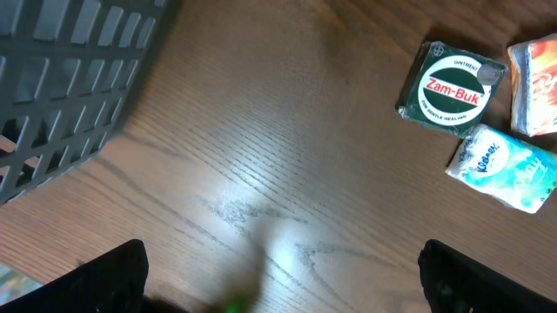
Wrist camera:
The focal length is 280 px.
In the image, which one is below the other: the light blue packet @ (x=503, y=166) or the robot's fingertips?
The robot's fingertips.

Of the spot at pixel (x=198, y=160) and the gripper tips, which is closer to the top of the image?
The spot at pixel (x=198, y=160).

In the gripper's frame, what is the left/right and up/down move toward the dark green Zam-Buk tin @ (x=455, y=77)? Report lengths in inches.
right 5.6 and up 1.2

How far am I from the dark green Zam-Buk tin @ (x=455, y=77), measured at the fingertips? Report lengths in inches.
8.5

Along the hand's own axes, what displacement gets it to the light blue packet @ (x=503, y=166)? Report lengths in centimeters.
right 18.6, down 3.7 and forward 13.5

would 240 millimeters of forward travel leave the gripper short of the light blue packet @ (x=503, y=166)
No.

